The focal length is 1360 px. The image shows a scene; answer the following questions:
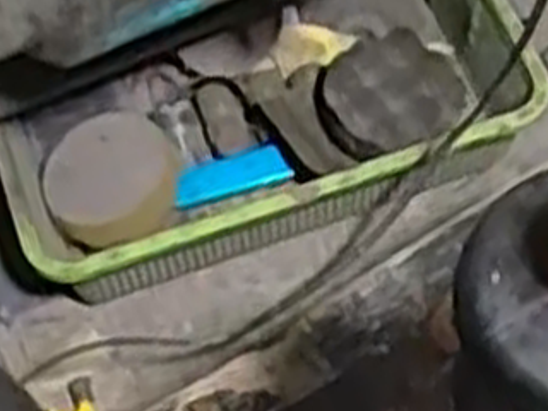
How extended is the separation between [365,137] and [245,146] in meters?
0.076

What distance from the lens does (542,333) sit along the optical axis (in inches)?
14.37

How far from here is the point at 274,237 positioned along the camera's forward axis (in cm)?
83.7

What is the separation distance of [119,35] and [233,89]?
0.230 meters

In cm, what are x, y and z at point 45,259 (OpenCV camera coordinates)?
(-12.3, 2.9, 74.0)

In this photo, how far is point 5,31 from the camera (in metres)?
0.578

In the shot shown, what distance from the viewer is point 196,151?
33.50 inches

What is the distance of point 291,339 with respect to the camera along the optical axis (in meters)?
0.625

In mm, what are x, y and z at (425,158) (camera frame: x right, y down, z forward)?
(88, -27, 786)

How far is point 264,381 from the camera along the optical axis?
0.628 m

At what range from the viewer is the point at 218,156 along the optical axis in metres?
0.848

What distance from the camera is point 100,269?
29.92 inches

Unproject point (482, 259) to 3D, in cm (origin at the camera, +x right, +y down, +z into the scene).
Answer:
(5.8, 1.5, 37.8)

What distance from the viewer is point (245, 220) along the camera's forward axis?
0.771m

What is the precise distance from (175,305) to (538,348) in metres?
0.491

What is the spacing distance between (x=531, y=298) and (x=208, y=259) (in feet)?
1.552

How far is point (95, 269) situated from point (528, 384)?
1.420 ft
